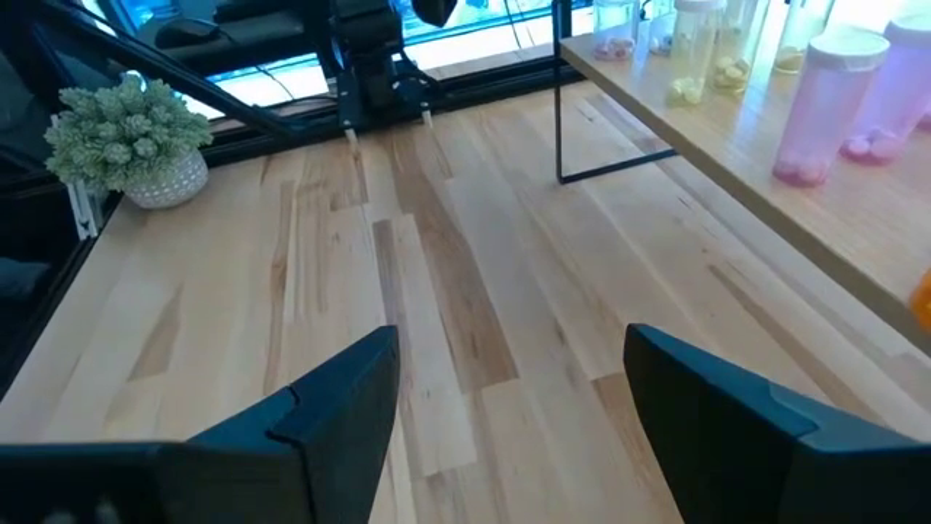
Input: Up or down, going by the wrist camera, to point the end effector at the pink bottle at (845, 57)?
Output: Up
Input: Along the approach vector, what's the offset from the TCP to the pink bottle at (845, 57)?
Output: 10.5cm
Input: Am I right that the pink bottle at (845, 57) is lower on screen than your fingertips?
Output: No
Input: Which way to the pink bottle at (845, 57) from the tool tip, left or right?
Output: Right
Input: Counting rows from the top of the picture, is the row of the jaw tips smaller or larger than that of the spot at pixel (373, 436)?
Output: Smaller
